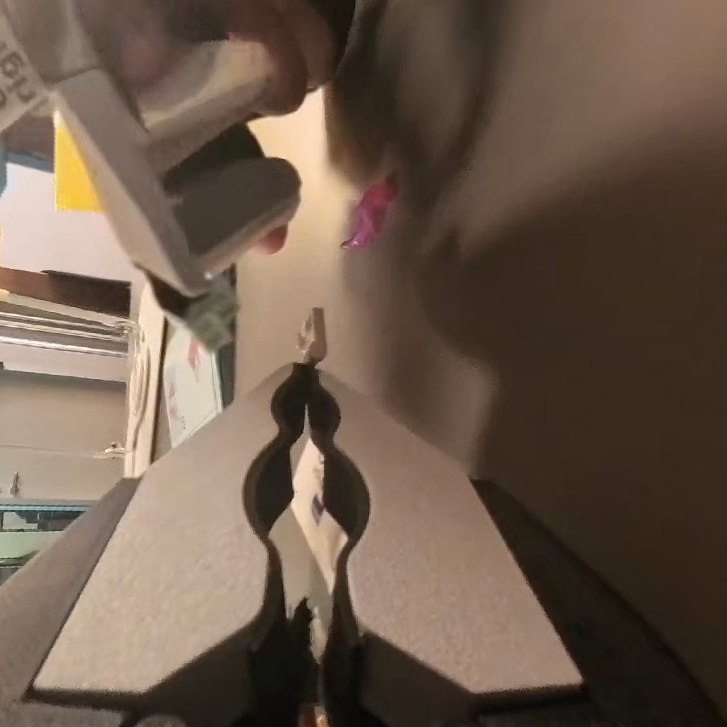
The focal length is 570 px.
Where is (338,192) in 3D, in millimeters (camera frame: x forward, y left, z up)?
(227, 12, 63)

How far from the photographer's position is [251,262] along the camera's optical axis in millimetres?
312

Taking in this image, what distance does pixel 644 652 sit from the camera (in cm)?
6.8

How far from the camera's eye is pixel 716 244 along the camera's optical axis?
0.326 feet

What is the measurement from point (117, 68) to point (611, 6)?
0.126 meters

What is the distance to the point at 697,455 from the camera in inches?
3.73

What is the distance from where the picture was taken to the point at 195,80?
6.38 inches

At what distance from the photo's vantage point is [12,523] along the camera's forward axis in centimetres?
439.9

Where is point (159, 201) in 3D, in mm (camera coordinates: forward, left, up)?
(141, 51, 38)

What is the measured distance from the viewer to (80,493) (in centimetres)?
372.6

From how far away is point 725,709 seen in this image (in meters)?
0.083

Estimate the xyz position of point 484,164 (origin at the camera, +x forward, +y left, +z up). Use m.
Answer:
(0.153, -0.029, 0.048)

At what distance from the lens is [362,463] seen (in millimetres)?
99
